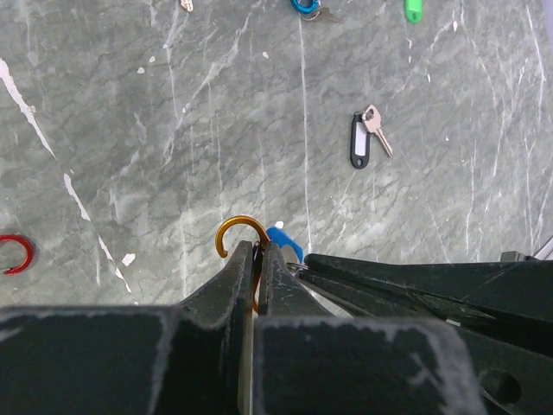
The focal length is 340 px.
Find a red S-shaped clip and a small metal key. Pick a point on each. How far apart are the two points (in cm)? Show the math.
Red S-shaped clip: pixel (15, 238), depth ≈ 18.6 cm
Small metal key: pixel (371, 116), depth ≈ 30.7 cm
Offset in the image plane ≈ 25.3 cm
Depth offset = 30.7 − 18.6 = 12.1 cm
Total distance = √(offset in the image plane² + depth offset²) = √(25.3² + 12.1²) = 28.0 cm
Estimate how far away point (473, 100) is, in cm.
38.3
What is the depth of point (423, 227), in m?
0.351
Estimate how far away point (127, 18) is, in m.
0.211
